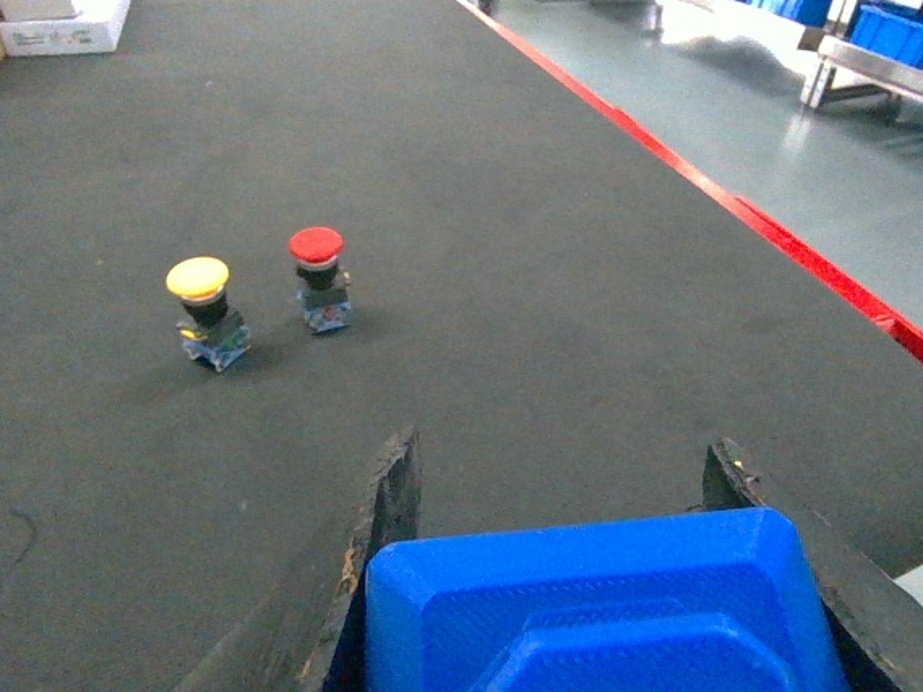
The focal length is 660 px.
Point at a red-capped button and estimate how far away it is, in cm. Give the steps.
Location: (315, 245)
Opposite edges: (289, 246), (343, 246)
Size in the image = 343 - 289 = 54 px
Physical size ≈ 3.8 cm
Depth = focal length * physical size / size in the image = 660 * 3.8 / 54 = 46.4 cm
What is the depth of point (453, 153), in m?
0.796
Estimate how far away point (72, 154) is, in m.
0.732
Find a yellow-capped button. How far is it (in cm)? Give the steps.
Location: (198, 277)
Opposite edges: (167, 278), (227, 278)
Size in the image = 227 - 167 = 60 px
Physical size ≈ 3.9 cm
Depth = focal length * physical size / size in the image = 660 * 3.9 / 60 = 42.9 cm
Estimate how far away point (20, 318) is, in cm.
51.4
